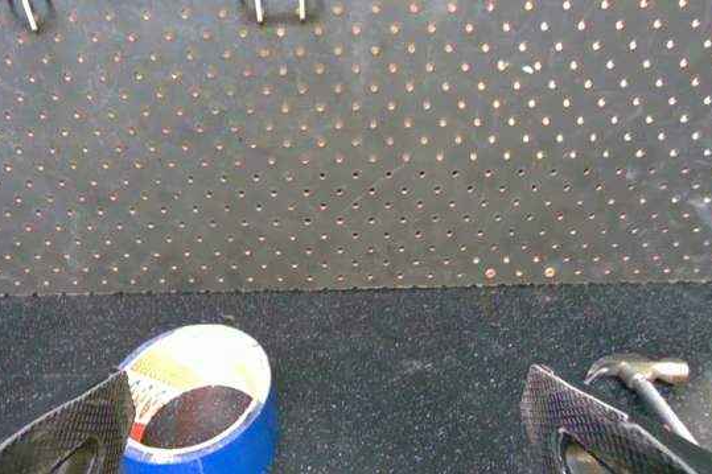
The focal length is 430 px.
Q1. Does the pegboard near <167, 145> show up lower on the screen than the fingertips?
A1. No.

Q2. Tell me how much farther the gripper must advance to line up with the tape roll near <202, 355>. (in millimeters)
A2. Estimated 140 millimeters.

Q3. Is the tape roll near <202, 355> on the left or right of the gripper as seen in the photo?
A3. For the tape roll near <202, 355>, it's left.

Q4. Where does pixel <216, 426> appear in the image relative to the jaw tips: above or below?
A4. In the image, pixel <216, 426> is below the jaw tips.

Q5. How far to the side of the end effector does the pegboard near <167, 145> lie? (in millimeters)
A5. Probably 129 millimeters left.

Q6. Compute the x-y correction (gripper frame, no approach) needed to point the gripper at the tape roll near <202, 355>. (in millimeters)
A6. It's 85 millimeters left and 127 millimeters down in the gripper's frame.

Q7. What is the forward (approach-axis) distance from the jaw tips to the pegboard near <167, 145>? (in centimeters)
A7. 25.2 centimeters from the fingertips.

